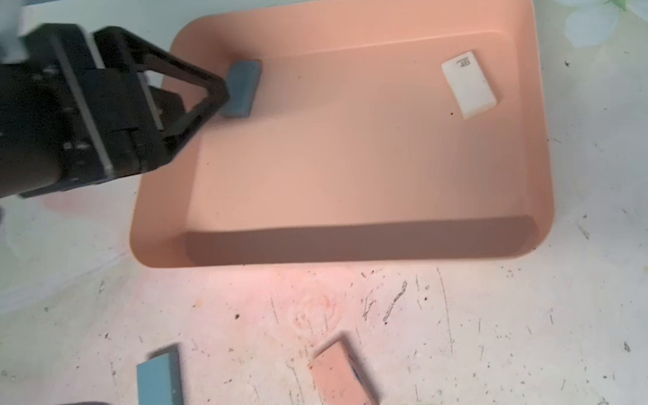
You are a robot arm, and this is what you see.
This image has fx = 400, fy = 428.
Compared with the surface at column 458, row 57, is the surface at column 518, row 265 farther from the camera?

no

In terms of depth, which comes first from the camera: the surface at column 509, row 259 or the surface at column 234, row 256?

the surface at column 509, row 259

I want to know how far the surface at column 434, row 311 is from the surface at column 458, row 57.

17.5 centimetres

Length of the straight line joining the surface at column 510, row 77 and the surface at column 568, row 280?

14.5 centimetres

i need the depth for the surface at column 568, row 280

22.2 centimetres

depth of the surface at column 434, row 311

24.8 centimetres

